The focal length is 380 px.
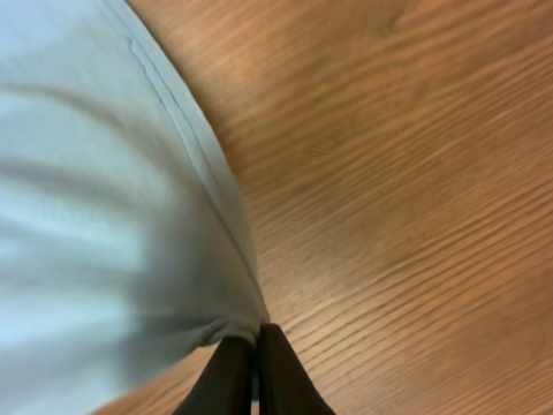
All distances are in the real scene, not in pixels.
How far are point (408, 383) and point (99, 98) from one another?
337 mm

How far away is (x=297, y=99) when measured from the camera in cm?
26.1

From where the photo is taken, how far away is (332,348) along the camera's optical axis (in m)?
0.317

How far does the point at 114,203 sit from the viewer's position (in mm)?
235

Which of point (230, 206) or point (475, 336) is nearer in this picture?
point (230, 206)

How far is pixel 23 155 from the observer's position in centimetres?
22.6

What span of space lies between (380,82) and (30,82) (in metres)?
0.232

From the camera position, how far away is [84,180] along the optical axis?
0.231 meters

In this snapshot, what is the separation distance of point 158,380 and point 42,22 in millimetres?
277

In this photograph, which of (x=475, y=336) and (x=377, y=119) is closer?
(x=377, y=119)

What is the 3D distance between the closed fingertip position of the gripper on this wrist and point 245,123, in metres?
0.191

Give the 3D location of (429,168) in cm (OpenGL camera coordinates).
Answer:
(11.4, 2.9, -28.6)

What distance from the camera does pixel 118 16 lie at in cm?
23.0

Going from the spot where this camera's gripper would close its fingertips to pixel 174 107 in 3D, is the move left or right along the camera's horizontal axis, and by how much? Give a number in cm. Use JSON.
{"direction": "left", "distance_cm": 6.2}

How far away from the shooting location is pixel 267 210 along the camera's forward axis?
0.916ft

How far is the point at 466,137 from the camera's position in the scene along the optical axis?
0.283m

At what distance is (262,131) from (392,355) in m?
0.220

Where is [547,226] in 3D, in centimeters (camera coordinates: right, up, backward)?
(21.7, -1.5, -31.1)

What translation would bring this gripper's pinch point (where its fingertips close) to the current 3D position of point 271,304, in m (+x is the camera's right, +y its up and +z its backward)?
(0.002, -0.043, -0.205)

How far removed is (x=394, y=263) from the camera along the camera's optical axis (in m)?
0.303

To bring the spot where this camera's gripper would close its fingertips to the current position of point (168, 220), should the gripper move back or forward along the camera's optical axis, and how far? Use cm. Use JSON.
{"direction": "forward", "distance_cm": 15.0}

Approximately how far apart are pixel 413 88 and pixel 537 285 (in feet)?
0.657

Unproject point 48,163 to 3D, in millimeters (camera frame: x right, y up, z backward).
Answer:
(-145, 28, -228)

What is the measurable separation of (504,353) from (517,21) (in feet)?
0.882

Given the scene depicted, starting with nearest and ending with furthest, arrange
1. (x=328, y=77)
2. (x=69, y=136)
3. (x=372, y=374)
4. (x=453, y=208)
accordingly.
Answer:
(x=69, y=136), (x=328, y=77), (x=453, y=208), (x=372, y=374)

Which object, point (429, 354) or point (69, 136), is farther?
point (429, 354)

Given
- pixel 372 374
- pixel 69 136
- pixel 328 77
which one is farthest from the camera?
pixel 372 374
